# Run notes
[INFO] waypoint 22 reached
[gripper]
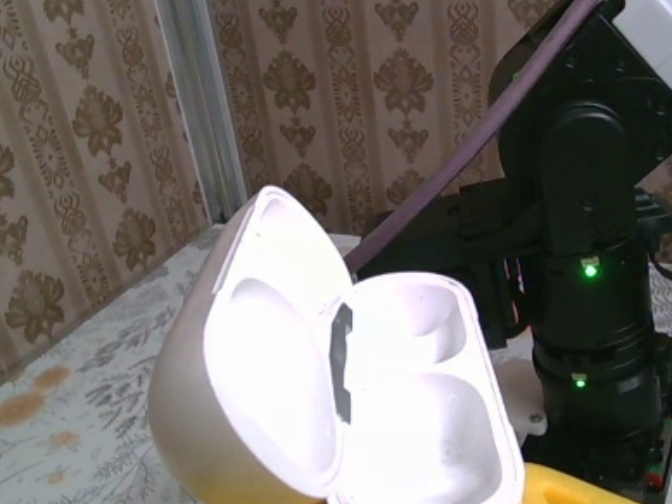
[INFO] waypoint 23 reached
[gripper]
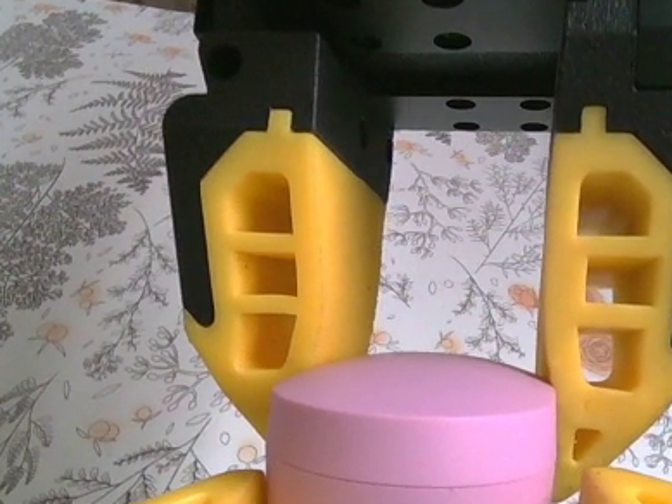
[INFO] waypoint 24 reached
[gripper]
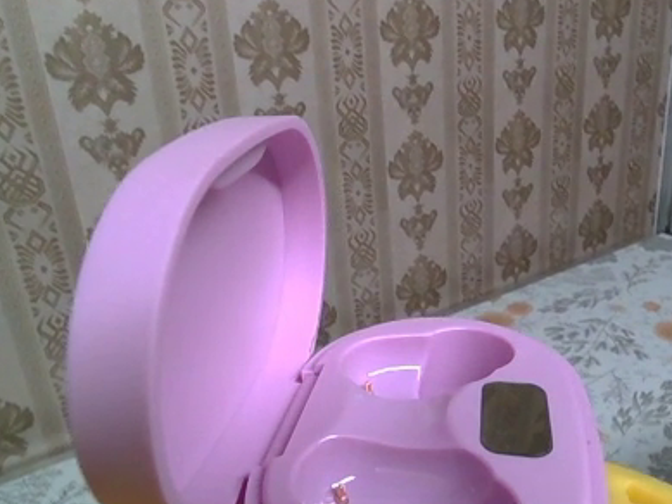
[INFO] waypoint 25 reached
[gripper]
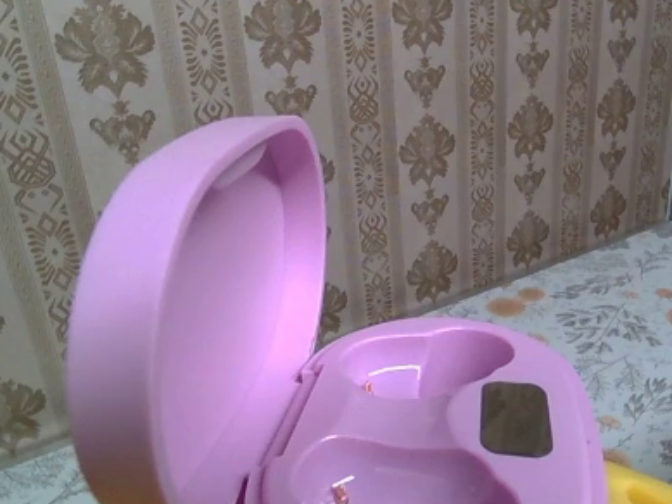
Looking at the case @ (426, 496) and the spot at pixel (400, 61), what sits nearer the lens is the case @ (426, 496).
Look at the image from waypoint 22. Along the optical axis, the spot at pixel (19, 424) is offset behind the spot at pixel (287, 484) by 49 centimetres.
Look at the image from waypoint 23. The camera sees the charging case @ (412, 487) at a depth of 8 centimetres.
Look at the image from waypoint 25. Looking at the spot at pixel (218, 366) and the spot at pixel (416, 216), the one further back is the spot at pixel (416, 216).
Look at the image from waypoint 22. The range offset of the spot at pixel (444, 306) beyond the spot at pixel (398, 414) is 2 centimetres.
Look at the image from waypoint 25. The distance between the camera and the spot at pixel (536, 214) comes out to 79 centimetres.
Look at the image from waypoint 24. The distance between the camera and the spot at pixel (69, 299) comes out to 57 centimetres.
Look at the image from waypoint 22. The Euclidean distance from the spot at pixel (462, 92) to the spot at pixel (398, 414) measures 66 centimetres.
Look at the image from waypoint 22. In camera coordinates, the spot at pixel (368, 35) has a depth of 72 centimetres.
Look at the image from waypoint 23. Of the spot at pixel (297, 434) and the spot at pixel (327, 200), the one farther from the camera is the spot at pixel (327, 200).
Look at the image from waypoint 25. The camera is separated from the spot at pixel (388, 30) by 62 centimetres.
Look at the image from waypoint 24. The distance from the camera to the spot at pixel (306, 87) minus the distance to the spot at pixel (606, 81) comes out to -18 centimetres.
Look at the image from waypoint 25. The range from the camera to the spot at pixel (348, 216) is 66 centimetres.
